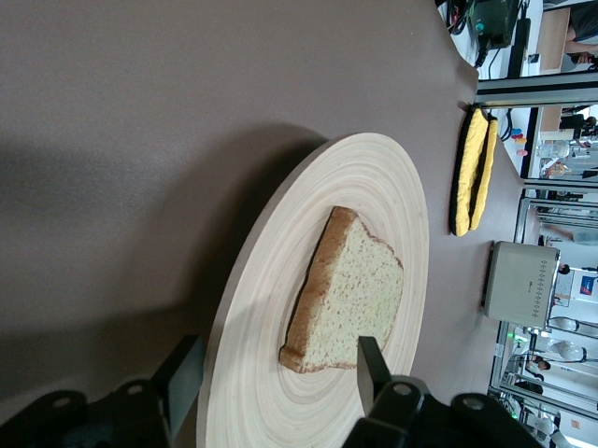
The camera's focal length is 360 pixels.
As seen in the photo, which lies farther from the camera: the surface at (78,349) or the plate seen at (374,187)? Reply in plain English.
The plate seen at (374,187) sits farther back.
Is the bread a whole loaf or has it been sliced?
It has been cut into a slice.
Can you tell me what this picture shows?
A dark two-fingered gripper reaches toward a slice of bread on a round, pale wooden-looking plate, with a yellow and black item, a light-coloured box and a glass-partitioned room beyond.
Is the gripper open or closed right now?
The gripper is open, with its two dark fingers spread apart.
